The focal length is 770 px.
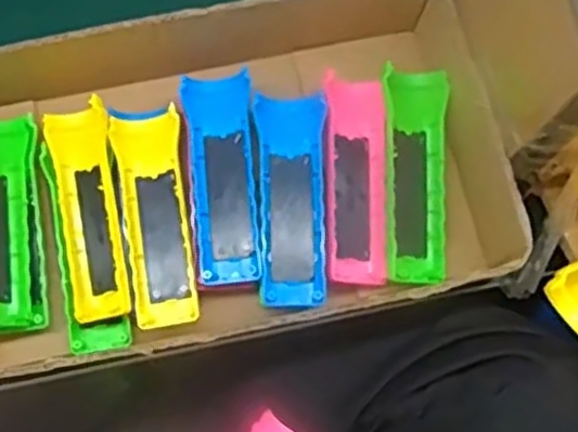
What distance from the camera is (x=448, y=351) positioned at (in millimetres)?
531

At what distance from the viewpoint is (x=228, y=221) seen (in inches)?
22.03

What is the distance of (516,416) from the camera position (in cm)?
49.8

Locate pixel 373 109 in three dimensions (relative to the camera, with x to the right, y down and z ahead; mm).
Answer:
(63, -80, 586)

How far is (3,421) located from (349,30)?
3.119 feet

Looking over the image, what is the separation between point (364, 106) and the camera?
1.916ft

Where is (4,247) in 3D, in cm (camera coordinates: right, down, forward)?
(-20.3, 2.3, 54.1)

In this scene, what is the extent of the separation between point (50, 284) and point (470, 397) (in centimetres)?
29.7

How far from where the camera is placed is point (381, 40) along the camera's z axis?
61.6 cm

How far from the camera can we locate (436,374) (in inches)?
20.90

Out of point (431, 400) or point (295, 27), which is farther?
point (295, 27)

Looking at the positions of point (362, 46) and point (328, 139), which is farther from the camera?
point (362, 46)

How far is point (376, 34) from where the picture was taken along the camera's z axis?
61.4 cm

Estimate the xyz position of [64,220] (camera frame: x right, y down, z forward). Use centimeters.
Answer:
(-16.2, 0.3, 54.8)

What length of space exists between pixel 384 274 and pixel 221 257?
0.382ft

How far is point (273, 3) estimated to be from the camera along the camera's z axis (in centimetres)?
54.8

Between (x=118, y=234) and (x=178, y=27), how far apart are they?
0.153 metres

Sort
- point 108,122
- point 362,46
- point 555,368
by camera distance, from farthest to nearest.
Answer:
point 362,46 > point 108,122 > point 555,368

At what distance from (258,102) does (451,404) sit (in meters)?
0.248

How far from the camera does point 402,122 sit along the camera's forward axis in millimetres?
571

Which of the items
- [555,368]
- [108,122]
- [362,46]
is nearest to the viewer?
[555,368]

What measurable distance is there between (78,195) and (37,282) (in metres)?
0.070

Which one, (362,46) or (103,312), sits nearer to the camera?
(103,312)
